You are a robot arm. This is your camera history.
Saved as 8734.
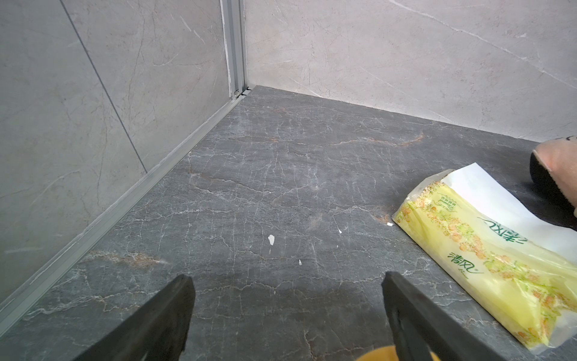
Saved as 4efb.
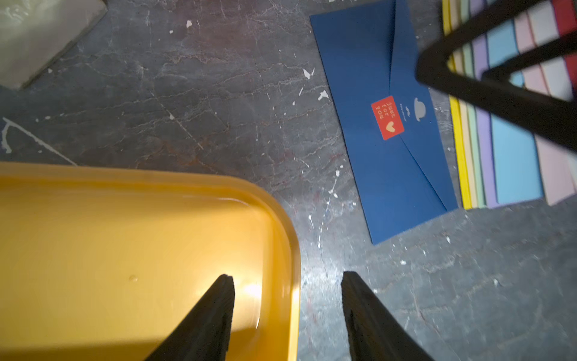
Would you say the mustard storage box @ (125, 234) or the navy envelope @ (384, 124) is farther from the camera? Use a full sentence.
In terms of distance to the camera, between the mustard storage box @ (125, 234) and the navy envelope @ (384, 124) the larger belongs to the navy envelope.
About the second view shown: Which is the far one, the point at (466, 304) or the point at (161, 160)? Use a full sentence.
Between the point at (466, 304) and the point at (161, 160), the object deeper in the scene is the point at (466, 304).
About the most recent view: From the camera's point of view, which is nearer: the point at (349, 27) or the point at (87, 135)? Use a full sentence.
Checking the point at (349, 27) against the point at (87, 135), the one with less depth is the point at (87, 135).
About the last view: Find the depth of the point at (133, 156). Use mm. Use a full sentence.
Looking through the camera, the point at (133, 156) is about 167 millimetres away.
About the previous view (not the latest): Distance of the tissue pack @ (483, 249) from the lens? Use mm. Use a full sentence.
From where the picture was taken, the tissue pack @ (483, 249) is about 159 millimetres away.
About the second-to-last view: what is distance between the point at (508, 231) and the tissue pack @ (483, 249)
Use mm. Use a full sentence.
The actual distance between the point at (508, 231) and the tissue pack @ (483, 249) is close to 29 millimetres.
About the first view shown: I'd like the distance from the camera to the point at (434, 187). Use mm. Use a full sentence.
The z-distance from the camera to the point at (434, 187) is 198 millimetres.
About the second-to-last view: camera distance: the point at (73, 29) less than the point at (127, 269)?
No.
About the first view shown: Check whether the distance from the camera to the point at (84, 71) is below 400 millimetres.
Yes.
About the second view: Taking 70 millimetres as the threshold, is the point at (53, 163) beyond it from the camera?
Yes.
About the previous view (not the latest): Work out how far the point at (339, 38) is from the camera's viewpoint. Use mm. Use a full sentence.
Seen from the camera, the point at (339, 38) lies at a depth of 386 millimetres.
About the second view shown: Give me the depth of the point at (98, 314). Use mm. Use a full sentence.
The distance between the lens and the point at (98, 314) is 159 millimetres.
